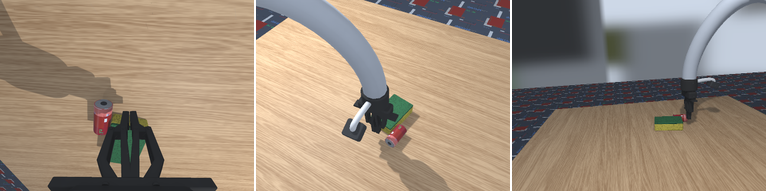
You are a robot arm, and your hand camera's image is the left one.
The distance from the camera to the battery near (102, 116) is 6.1in.
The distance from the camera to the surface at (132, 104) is 7.1in.
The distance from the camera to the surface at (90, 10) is 4.7in.
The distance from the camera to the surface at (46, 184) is 13.2in.
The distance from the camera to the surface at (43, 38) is 5.3in.
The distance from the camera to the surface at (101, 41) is 5.3in.
